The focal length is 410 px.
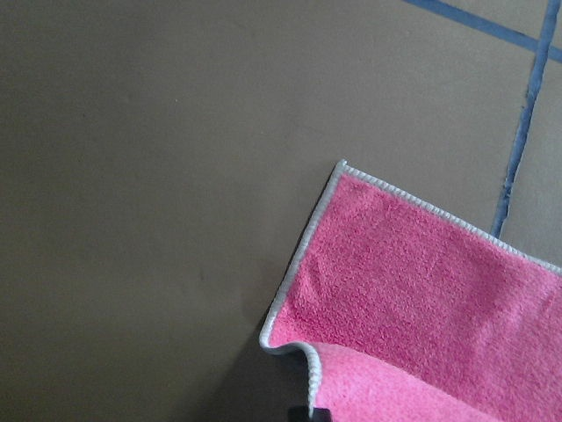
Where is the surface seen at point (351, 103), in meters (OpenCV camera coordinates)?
(0.048, -0.075, 0.278)

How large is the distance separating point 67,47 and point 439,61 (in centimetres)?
25.1

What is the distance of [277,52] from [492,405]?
27.3cm

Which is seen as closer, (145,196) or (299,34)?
(145,196)

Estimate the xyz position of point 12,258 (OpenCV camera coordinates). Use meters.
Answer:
(-0.164, 0.028, 0.249)

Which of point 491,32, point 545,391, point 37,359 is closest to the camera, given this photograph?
point 37,359

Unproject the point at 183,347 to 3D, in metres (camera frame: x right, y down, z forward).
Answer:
(-0.061, 0.083, 0.253)

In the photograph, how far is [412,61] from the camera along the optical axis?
0.936ft

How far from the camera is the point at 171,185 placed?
0.262 metres

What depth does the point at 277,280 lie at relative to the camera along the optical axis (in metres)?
0.262

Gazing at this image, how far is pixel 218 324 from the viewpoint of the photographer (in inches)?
10.10

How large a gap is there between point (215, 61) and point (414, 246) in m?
0.180

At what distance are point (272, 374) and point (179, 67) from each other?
0.207 m

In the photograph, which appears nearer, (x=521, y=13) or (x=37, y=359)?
(x=37, y=359)

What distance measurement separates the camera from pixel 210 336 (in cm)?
25.6

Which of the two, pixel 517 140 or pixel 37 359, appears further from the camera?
pixel 517 140

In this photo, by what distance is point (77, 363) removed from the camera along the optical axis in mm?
247

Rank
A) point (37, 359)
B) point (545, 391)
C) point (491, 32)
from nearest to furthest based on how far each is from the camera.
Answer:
point (37, 359), point (545, 391), point (491, 32)

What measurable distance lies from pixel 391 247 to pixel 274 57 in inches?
5.86

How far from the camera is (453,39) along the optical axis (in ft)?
0.952

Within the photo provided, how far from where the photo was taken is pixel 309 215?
0.879 ft

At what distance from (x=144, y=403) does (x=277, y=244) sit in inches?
4.96

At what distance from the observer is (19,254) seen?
0.249 meters
